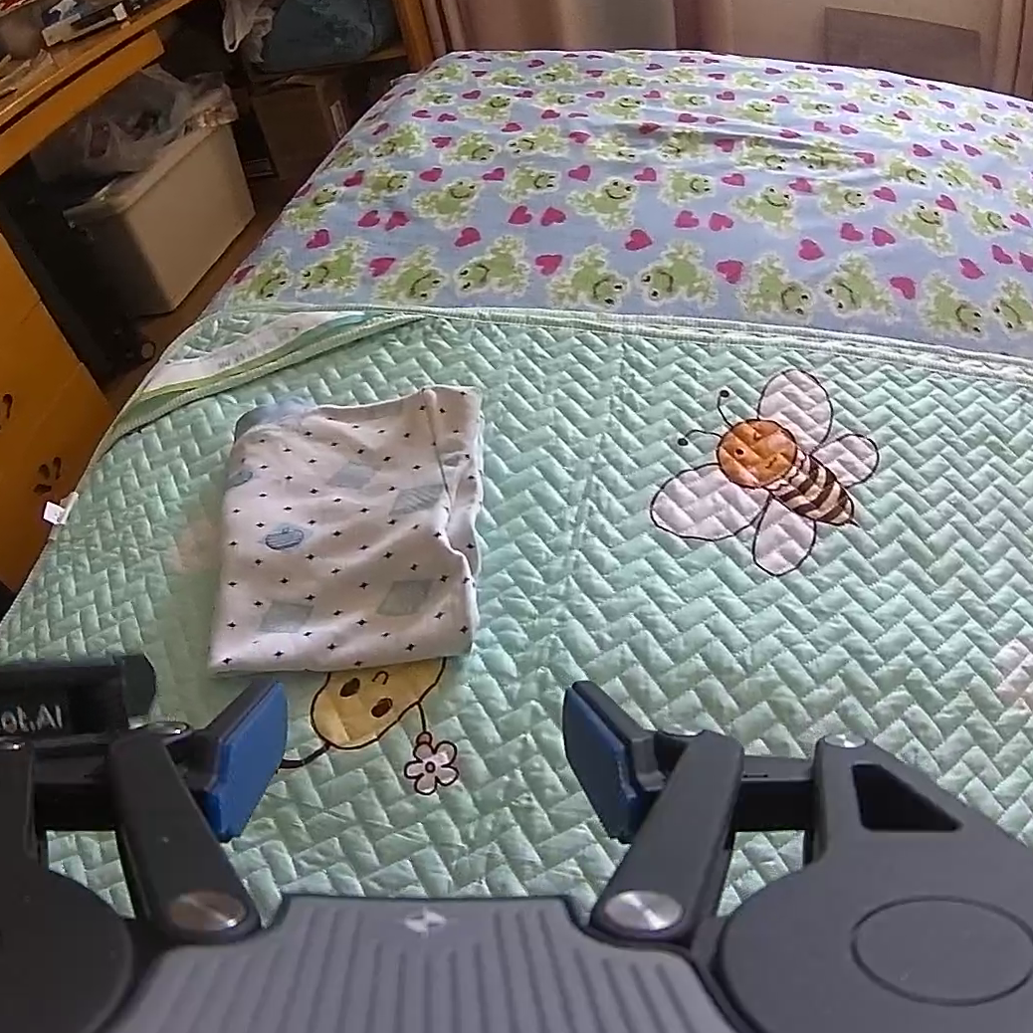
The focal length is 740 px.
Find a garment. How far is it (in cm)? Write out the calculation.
Pixel: (346, 510)
Endpoints: (222, 529), (474, 529)
Span in the image = 474 - 222 = 252 px
Physical span ~ 16.8 cm
Depth = focal length * physical span / span in the image = 740 * 16.8 / 252 = 49.3 cm
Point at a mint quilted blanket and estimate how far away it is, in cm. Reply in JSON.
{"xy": [794, 496], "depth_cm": 45.8}
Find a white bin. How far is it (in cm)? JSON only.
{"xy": [158, 226], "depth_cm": 159.6}
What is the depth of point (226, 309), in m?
0.73
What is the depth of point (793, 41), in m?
1.54
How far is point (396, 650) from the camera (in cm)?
43.1
